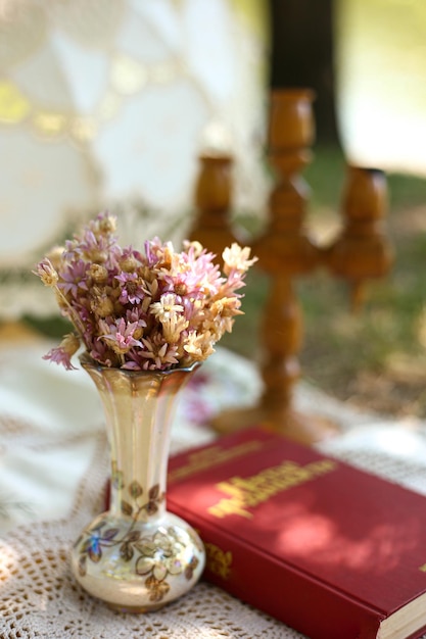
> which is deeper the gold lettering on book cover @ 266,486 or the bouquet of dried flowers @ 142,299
gold lettering on book cover
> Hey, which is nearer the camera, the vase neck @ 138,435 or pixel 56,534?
vase neck @ 138,435
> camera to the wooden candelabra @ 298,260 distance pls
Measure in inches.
41.2
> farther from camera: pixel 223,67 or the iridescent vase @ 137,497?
pixel 223,67
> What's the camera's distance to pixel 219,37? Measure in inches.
49.6
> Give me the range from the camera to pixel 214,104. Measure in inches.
48.5
